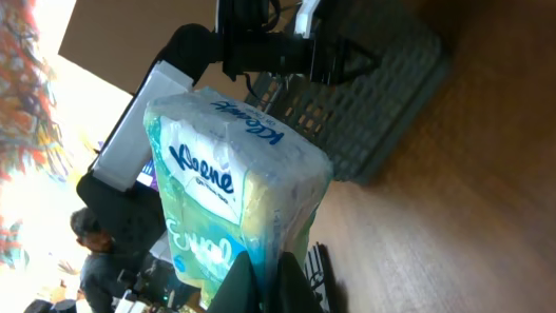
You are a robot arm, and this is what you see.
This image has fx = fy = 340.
Point 80,91 appears at a camera distance of 285.2 centimetres.
Relative to the camera, point 157,14 is deeper than point 511,192 by 45.6 centimetres.
Measured from the camera, point 473,213 is 48.9 centimetres away.
Out of point 96,129 and point 120,176, the one further from the camera is point 96,129.
